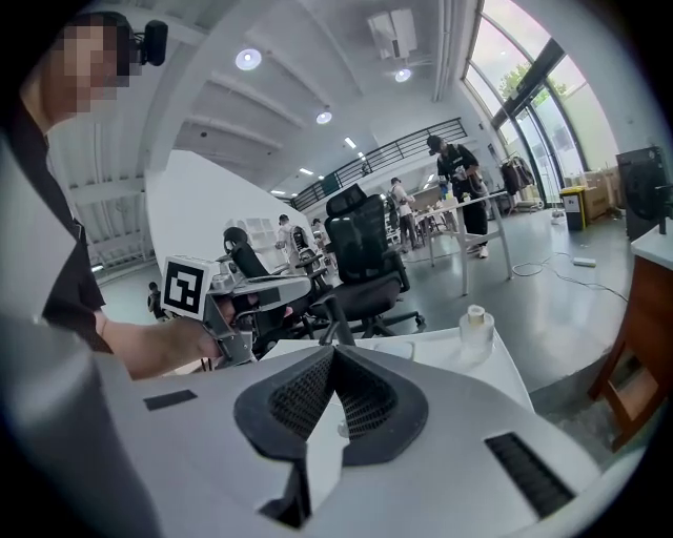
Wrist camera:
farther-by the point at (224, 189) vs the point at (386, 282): 71.2in.
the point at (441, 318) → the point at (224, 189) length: 158.5in.
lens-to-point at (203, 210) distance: 86.1in.
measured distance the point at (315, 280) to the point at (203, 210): 102.5in.
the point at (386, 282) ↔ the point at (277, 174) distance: 332.3in.
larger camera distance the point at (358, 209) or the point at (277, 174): The point at (277, 174).
